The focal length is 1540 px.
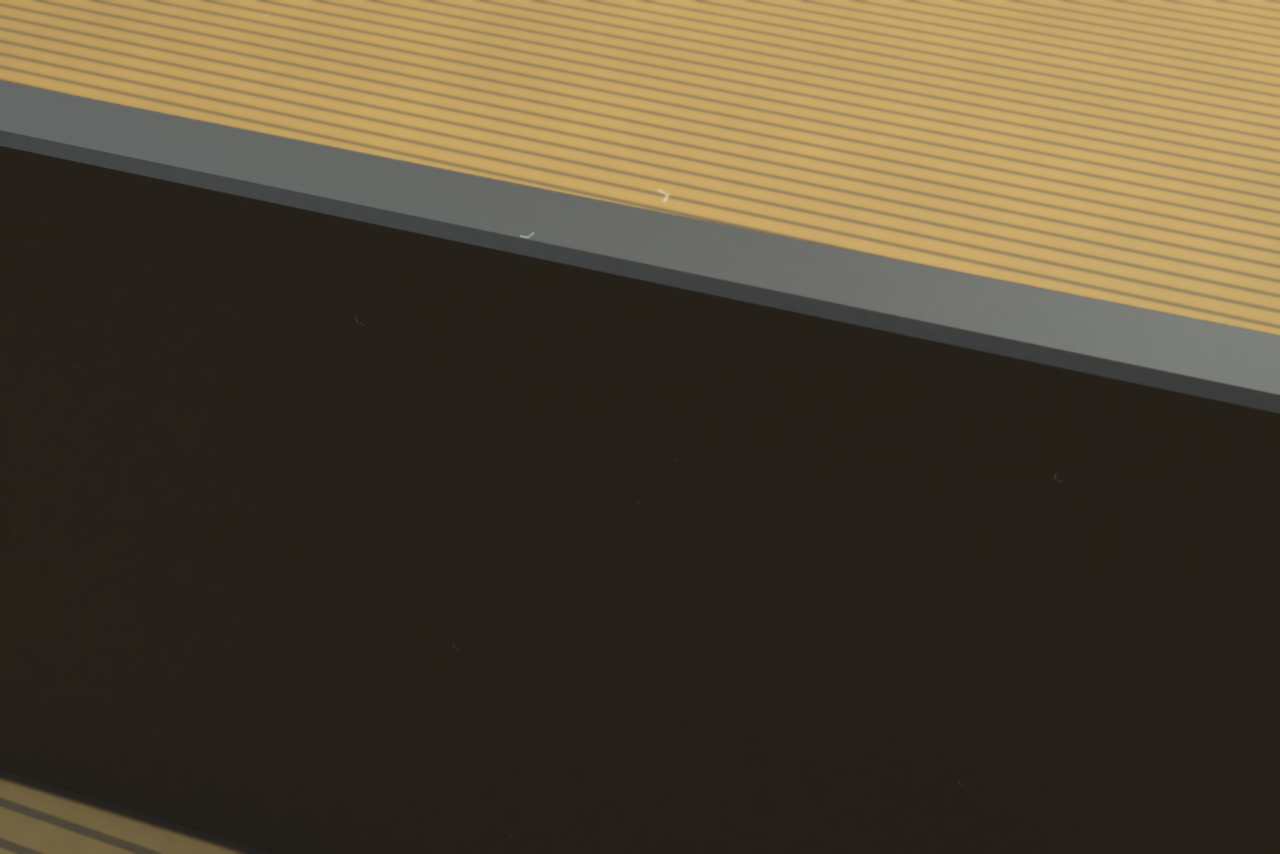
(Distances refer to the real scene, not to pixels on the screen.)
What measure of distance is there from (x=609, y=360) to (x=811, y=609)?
42 mm

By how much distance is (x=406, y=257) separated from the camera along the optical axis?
0.452ft

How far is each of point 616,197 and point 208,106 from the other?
0.154 m

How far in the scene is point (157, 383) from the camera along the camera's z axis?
170 millimetres

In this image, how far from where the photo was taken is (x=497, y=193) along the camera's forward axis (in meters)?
0.135

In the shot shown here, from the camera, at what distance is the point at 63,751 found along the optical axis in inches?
11.73

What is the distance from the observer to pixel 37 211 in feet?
0.492

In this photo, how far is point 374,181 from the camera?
13.7 cm

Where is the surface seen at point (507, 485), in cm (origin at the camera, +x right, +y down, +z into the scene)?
(-1.4, 0.6, 16.4)

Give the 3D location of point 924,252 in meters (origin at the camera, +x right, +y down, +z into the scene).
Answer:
(0.090, -0.056, 0.489)

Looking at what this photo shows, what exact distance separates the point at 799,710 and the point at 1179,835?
0.047m

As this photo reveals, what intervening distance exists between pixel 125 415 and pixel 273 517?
2.2 centimetres

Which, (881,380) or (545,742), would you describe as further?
(545,742)

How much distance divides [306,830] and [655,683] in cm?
12.6

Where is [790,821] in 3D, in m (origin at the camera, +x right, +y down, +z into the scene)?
(0.021, 0.055, 0.214)

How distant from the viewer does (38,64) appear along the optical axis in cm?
56.4

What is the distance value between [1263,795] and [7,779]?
0.858ft

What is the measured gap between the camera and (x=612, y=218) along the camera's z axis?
0.133m

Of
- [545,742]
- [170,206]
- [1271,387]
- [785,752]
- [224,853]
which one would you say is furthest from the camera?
[224,853]

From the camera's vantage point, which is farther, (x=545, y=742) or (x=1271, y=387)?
(x=545, y=742)

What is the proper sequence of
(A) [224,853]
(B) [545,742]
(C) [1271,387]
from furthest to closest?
(A) [224,853], (B) [545,742], (C) [1271,387]

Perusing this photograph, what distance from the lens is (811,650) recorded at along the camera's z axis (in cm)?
17.3

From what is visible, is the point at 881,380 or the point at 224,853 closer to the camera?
the point at 881,380
